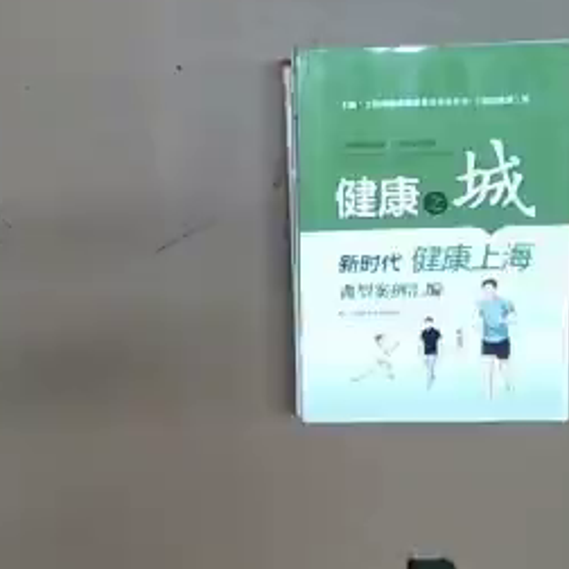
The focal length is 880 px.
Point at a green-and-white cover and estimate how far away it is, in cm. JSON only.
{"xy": [434, 154], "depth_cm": 54.3}
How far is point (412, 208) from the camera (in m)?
0.55
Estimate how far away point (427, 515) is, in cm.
62.3
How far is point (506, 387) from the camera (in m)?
0.56
